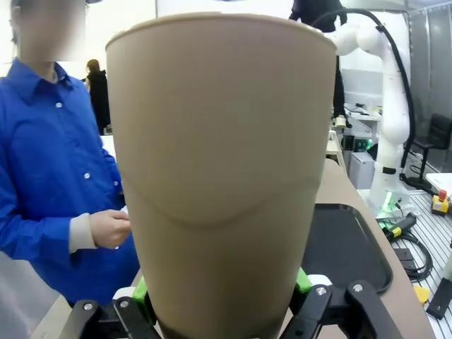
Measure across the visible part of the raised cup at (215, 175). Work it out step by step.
True size ≈ 6.1 cm
Endpoints: (121, 175), (321, 175)
Size in the image = 321 - 121 = 200 px
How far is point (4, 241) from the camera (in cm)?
39.8
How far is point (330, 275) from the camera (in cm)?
46.5
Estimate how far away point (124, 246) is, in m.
0.691
